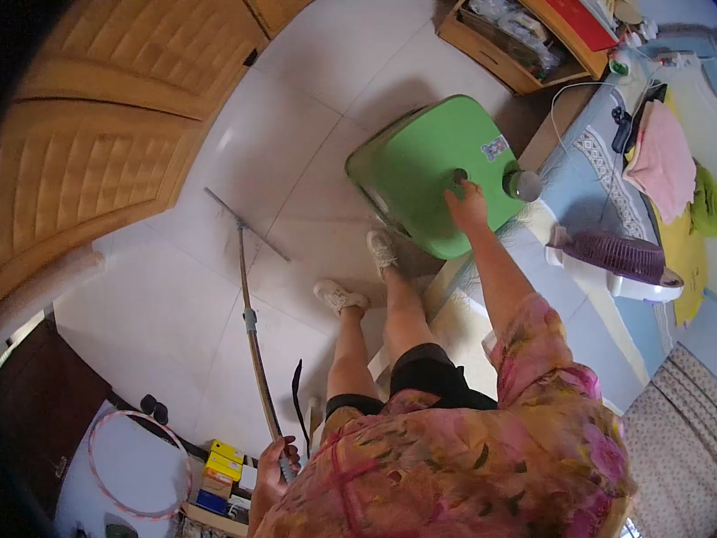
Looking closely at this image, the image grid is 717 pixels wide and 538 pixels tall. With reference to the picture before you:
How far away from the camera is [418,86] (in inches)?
34.68

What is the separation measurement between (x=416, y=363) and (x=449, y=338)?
18.5 cm

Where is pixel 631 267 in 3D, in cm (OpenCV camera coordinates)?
(56.2, -0.8, 35.6)

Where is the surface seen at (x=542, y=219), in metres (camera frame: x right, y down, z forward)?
(0.448, -0.127, 0.557)

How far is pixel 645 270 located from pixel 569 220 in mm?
264

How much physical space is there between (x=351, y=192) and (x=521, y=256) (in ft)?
2.09

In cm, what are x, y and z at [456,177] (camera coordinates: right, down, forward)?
(20.5, -19.7, 53.4)

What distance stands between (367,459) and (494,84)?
49.11 inches

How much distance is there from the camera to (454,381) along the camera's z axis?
0.51 m

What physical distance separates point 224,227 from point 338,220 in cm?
47.1

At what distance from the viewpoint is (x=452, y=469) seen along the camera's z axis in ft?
0.50

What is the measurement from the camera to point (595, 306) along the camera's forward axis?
65.7 cm

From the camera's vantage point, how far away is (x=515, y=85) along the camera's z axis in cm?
73.5

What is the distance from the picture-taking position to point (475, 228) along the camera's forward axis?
1.329ft

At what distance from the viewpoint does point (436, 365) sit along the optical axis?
0.51 meters

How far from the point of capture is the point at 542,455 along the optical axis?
0.10 metres

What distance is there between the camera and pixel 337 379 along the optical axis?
0.66 m
